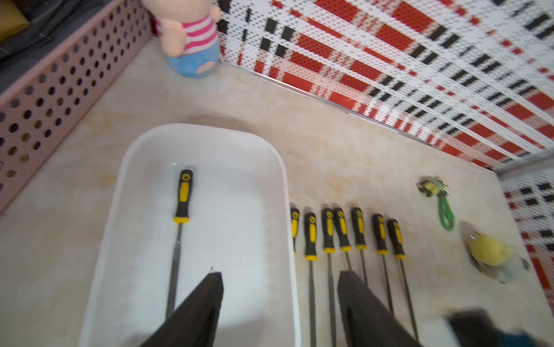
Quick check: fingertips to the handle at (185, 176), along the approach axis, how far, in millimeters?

155 mm

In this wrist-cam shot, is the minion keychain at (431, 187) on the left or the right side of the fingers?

right

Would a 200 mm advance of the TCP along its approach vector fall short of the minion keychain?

yes

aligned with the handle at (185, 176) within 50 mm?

no

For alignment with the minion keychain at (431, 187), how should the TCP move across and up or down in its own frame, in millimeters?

right 318 mm, down 124 mm

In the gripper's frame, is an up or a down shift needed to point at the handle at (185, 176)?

down

